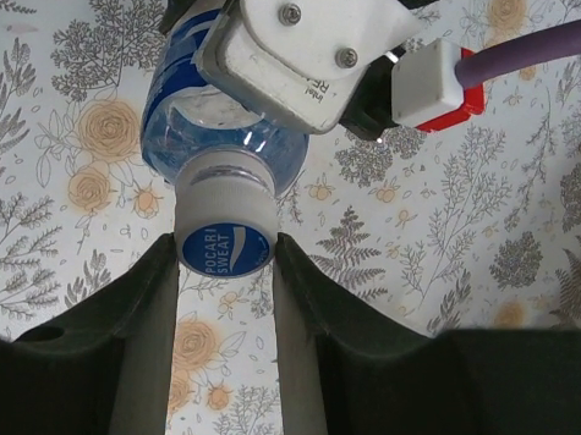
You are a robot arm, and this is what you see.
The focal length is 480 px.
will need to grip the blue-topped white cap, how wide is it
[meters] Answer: 0.029
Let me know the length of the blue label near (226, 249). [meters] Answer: 0.024
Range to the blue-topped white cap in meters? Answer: 0.127
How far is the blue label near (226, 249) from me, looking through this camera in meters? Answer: 0.131
